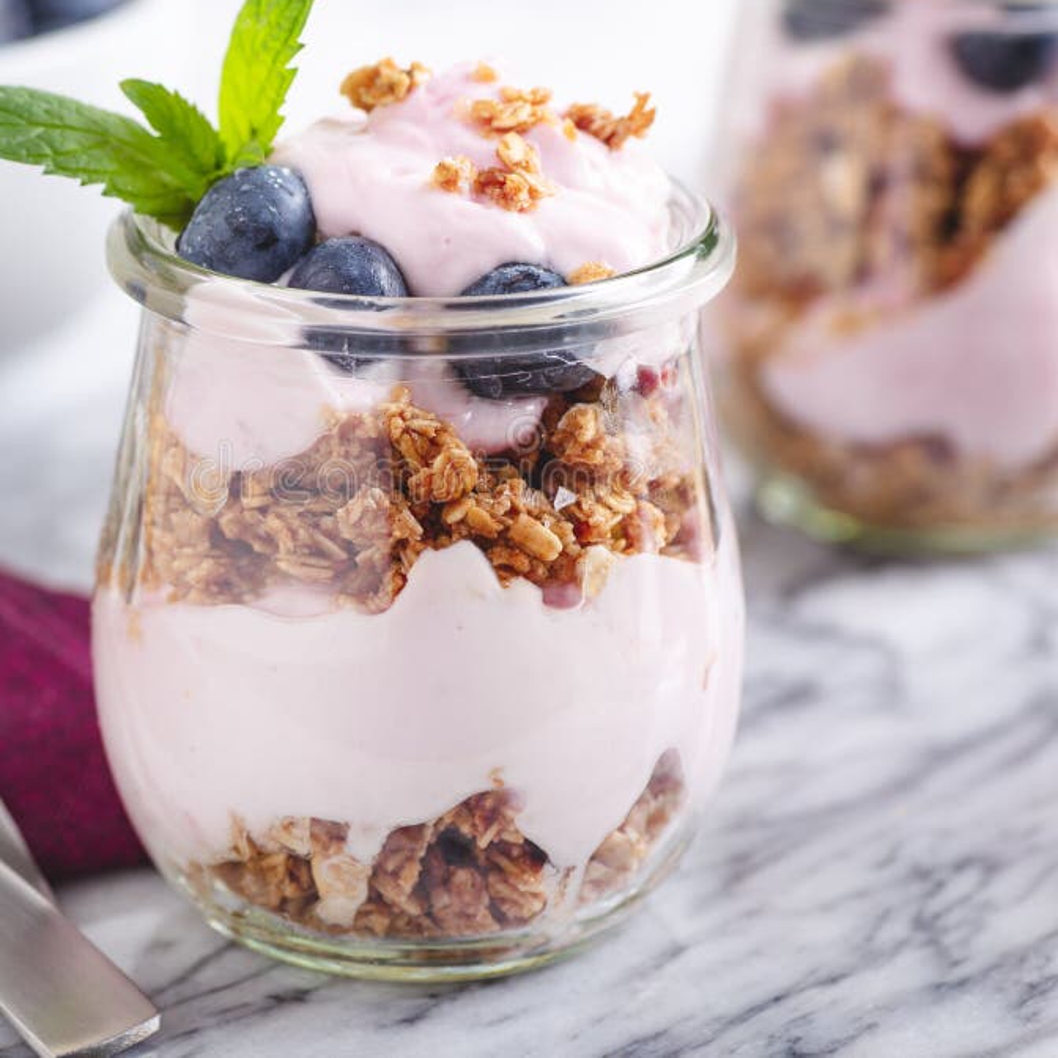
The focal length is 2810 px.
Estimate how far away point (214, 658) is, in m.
0.320
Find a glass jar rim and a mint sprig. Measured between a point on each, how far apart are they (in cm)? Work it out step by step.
Glass jar rim: at (425, 314), depth: about 30.6 cm
Mint sprig: at (167, 114), depth: about 33.0 cm
Difference in the image plane: about 3.9 cm
Depth difference = 33.0 - 30.6 = 2.4 cm
Distance = sqrt(difference in the image plane^2 + depth difference^2) = sqrt(3.9^2 + 2.4^2) = 4.6 cm
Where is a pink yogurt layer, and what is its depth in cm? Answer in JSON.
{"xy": [466, 227], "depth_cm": 31.3}
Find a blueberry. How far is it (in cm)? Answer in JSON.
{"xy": [520, 366], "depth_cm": 31.1}
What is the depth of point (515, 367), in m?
0.311
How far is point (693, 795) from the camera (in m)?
0.341
